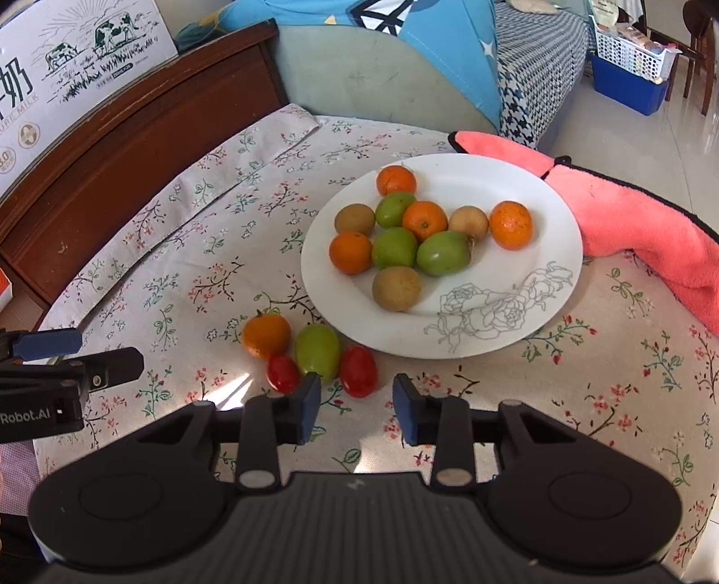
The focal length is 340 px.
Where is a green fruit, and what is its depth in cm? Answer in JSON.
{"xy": [395, 246], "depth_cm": 21.0}
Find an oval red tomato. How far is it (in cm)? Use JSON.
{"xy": [358, 369], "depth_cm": 17.8}
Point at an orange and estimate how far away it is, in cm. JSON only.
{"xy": [510, 219], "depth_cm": 19.5}
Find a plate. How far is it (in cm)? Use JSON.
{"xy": [480, 309], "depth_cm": 18.9}
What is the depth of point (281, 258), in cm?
27.1
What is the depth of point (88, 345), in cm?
27.4
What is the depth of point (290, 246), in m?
0.280
